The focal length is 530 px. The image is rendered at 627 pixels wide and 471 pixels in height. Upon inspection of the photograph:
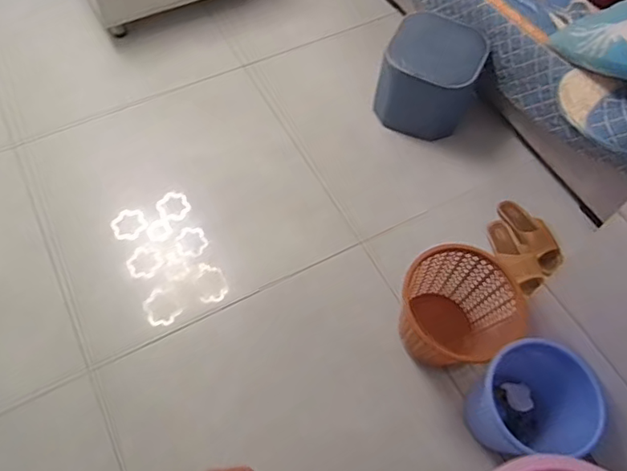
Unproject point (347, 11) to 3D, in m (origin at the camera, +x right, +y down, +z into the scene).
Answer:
(0.134, -0.893, 2.091)

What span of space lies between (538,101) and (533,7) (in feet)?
0.94

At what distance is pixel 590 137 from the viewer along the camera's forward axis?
137.4 centimetres

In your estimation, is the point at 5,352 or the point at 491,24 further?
the point at 491,24

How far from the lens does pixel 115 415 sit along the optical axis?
1.32 m

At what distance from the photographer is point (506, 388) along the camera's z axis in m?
1.35

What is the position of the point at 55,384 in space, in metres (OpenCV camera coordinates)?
(-0.680, 0.392, 1.390)

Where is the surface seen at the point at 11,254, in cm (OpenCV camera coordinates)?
(-82.8, 5.2, 143.3)

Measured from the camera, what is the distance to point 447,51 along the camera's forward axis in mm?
1613

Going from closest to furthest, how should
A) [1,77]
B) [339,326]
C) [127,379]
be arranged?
[127,379], [339,326], [1,77]

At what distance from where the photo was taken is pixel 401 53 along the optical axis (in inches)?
62.30

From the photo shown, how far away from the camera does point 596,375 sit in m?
1.17

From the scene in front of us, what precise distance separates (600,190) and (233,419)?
4.139ft

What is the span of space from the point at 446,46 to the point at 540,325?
0.88m

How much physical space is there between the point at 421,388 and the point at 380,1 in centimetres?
151.3

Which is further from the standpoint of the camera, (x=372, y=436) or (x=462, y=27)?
(x=462, y=27)

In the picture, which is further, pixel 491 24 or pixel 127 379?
pixel 491 24

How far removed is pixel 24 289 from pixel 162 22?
3.700ft

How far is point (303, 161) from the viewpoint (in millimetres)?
1665

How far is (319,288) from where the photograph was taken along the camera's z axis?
1543mm

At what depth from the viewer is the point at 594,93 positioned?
4.573 feet

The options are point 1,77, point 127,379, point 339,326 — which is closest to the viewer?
point 127,379

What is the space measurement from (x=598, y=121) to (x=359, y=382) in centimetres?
92.5
